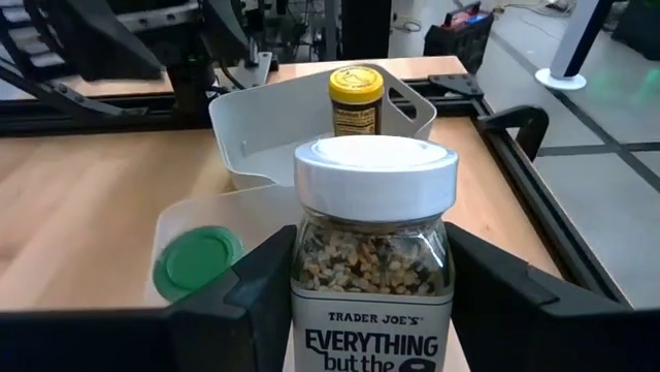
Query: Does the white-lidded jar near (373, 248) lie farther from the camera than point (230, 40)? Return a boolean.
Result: False
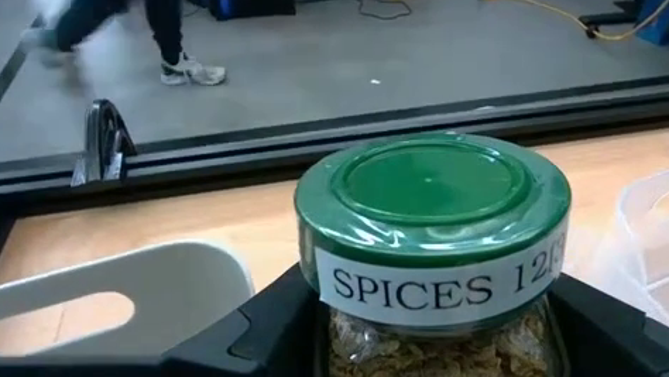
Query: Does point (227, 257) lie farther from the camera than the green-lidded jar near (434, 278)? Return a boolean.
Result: True
